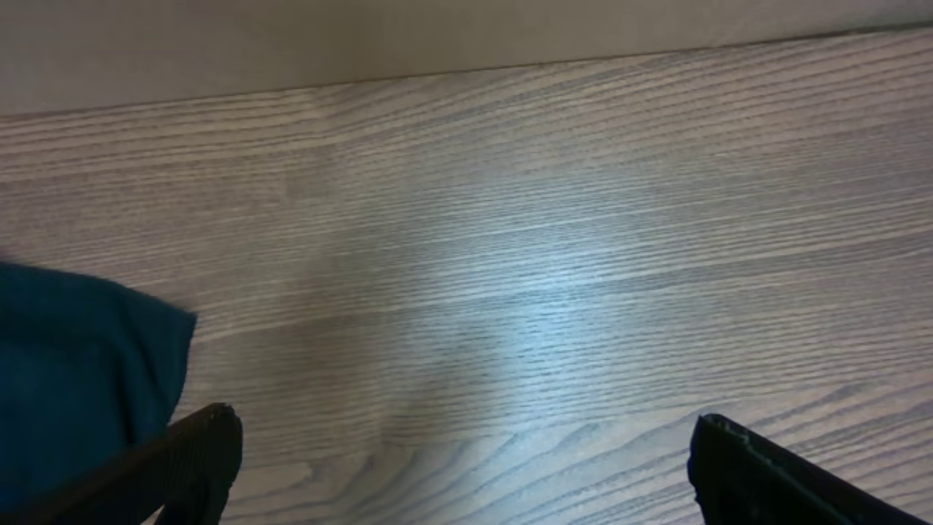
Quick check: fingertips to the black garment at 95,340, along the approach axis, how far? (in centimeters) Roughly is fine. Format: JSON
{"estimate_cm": 17}
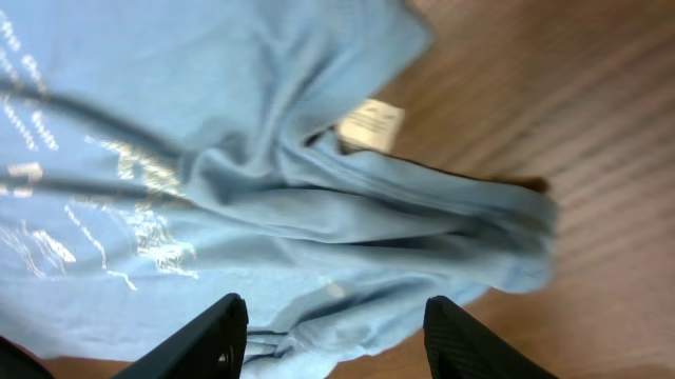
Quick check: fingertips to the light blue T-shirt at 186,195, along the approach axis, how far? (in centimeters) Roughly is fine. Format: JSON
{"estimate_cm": 12}
